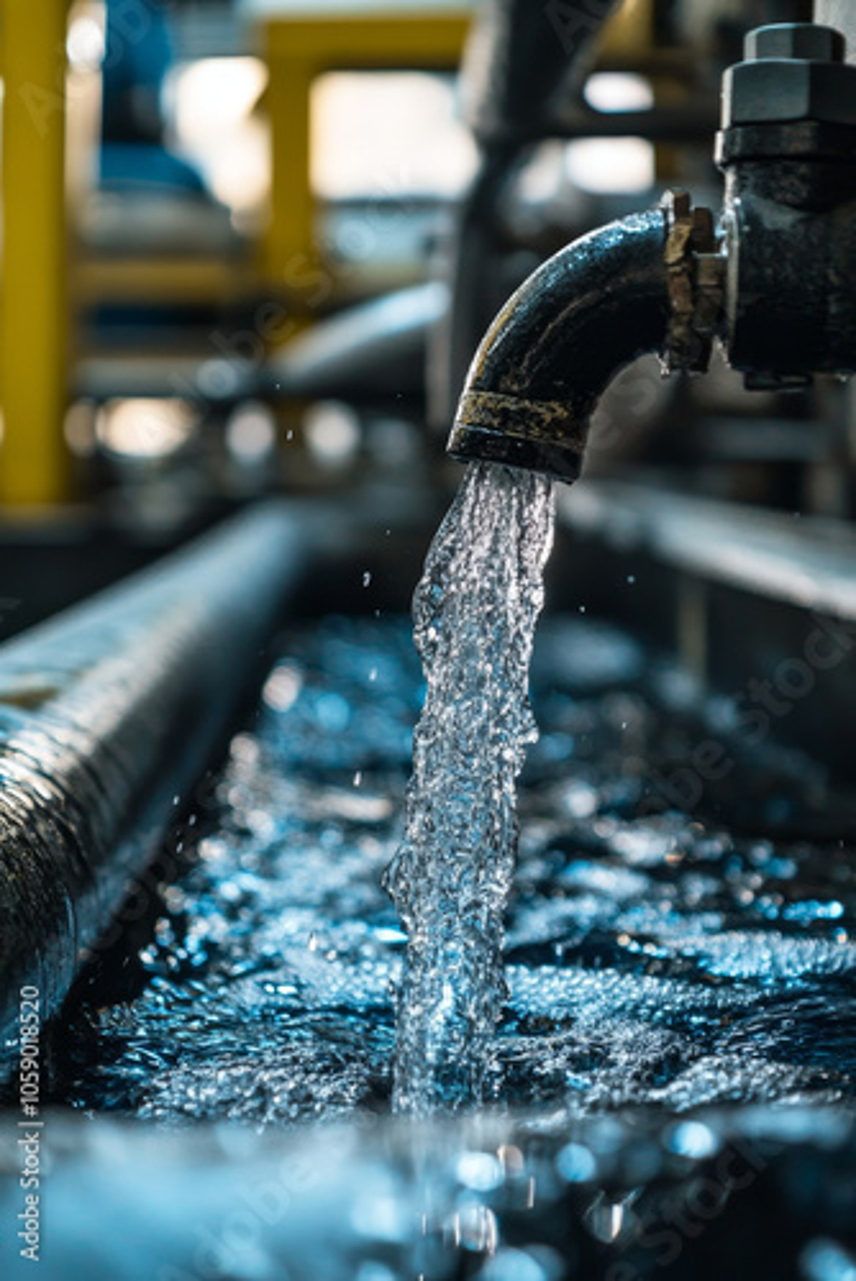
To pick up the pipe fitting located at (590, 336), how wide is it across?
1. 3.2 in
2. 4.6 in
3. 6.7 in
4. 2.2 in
4.
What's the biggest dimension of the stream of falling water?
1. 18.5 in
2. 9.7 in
2.
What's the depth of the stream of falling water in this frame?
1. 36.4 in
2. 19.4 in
1.
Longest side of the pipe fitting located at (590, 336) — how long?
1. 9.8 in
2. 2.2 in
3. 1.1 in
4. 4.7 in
4.
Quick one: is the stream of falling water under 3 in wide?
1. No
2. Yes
2.
